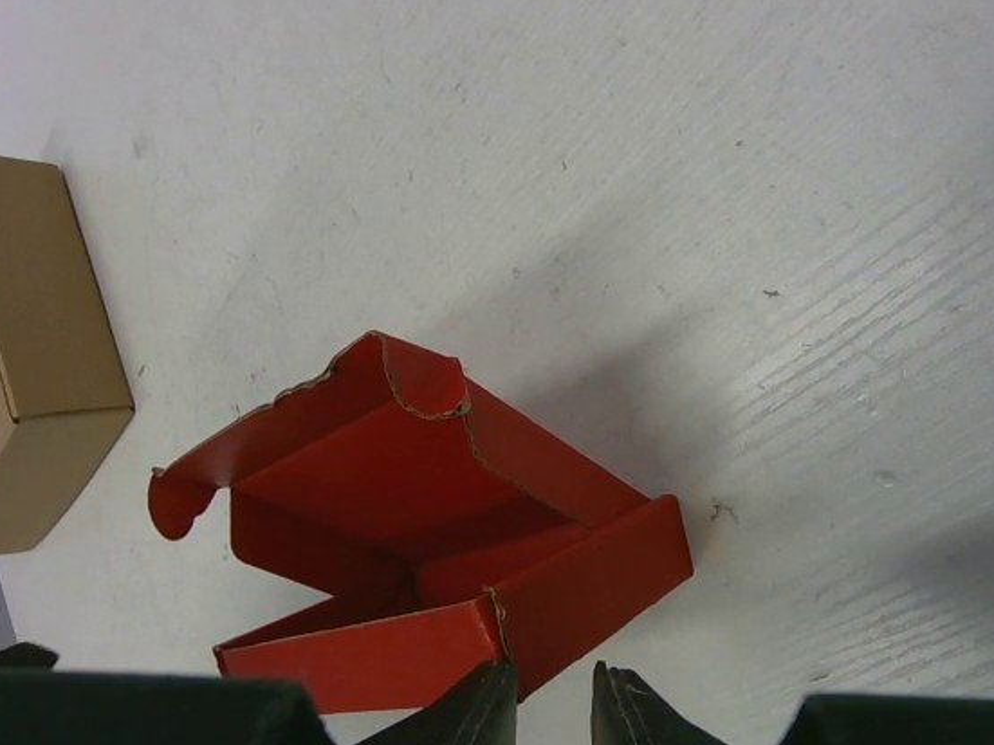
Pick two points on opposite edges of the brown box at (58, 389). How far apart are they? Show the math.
True size: about 24.9 cm
Opposite edges: (58, 170), (58, 518)
Size in the image = 518 - 170 = 348 px
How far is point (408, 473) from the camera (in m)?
0.198
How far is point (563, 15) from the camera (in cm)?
20.0
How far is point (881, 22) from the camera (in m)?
0.152
